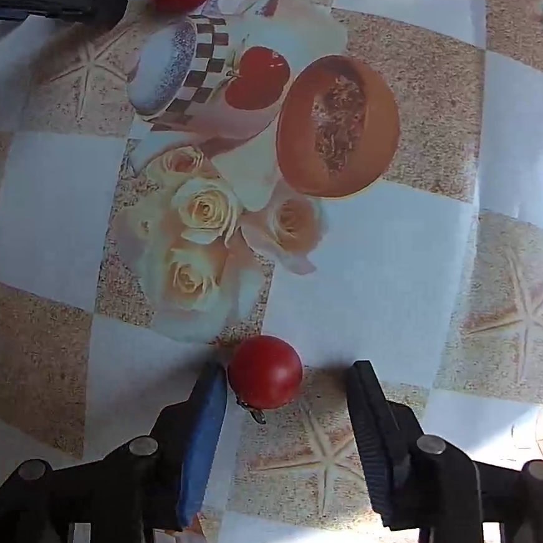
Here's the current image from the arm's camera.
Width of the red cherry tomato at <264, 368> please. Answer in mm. 22
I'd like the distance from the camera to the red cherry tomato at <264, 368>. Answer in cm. 11.0
